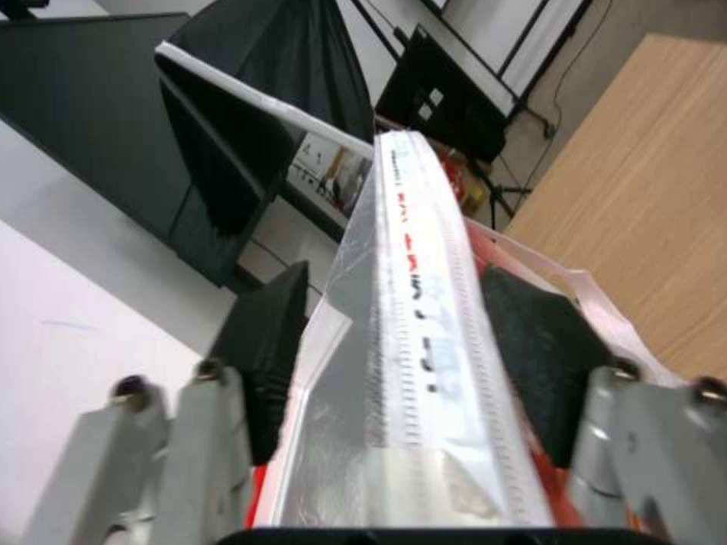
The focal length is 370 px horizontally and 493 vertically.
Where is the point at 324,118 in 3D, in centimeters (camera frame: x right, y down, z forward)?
(-11.7, -34.7, 111.5)

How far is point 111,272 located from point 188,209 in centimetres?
21.6

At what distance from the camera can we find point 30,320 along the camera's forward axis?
823 millimetres

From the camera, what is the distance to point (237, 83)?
3.447ft

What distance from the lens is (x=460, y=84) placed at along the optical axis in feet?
8.114

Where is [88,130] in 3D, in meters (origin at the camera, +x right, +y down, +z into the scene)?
(-0.557, -0.217, 0.744)

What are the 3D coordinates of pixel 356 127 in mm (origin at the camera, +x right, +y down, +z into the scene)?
(-23, -332, 1135)

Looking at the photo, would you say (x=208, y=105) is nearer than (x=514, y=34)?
Yes

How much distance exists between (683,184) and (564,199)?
173 millimetres

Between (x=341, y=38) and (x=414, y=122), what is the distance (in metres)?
1.466

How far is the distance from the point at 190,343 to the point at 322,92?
657 mm

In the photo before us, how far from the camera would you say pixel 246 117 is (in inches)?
47.02

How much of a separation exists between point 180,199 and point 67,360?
409 mm

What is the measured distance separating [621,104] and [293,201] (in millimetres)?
1040

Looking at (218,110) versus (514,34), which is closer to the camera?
(218,110)

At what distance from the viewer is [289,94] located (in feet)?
3.588

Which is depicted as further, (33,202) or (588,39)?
(588,39)

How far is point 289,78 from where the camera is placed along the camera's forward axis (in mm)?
1096

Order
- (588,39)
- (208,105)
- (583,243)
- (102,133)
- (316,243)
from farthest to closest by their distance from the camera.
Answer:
(588,39) → (316,243) → (208,105) → (102,133) → (583,243)

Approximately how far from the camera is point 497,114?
8.359 feet

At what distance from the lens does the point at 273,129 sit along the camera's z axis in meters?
1.267

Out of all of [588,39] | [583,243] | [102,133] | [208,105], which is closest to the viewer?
[583,243]

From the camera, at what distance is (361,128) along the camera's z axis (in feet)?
3.732
